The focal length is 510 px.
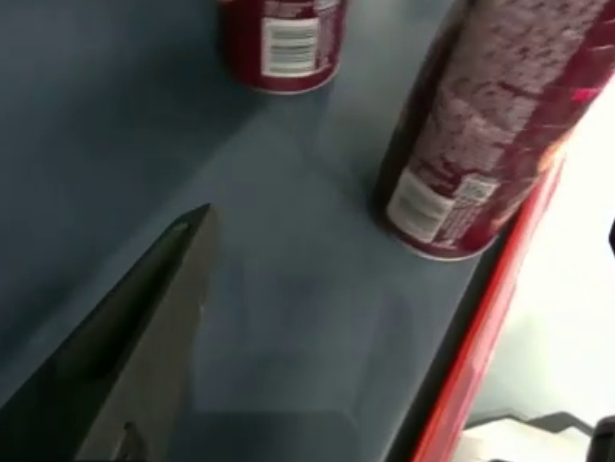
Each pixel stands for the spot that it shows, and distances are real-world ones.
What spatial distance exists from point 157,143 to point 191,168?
0.069 feet

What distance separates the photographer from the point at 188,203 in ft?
0.761

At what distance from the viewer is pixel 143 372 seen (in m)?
0.087

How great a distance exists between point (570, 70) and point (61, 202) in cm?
20.2

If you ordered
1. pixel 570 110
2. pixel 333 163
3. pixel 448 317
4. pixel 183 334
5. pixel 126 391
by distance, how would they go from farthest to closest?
1. pixel 333 163
2. pixel 448 317
3. pixel 570 110
4. pixel 183 334
5. pixel 126 391

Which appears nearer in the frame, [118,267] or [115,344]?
[115,344]

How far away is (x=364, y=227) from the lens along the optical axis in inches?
9.11

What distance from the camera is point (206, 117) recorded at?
25.9 centimetres

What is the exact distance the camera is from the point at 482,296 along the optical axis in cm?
21.8

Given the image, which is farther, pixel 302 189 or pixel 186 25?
pixel 186 25

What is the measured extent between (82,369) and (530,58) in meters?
0.130

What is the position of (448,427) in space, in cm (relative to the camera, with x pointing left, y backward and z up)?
(-5.6, -19.5, -7.9)

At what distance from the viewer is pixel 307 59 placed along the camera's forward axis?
0.835 ft

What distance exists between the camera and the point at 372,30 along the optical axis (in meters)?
0.304

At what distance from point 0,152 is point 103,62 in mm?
67

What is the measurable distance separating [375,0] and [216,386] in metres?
0.251

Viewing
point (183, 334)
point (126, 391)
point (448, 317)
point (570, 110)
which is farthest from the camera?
point (448, 317)

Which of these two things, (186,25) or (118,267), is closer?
(118,267)

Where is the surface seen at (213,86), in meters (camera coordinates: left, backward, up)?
(0.047, -0.270, 0.073)

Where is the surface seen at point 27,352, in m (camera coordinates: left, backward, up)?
(0.100, -0.196, -0.044)

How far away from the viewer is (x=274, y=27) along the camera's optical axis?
238 mm

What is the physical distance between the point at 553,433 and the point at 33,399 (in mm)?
1032

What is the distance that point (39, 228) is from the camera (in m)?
0.222
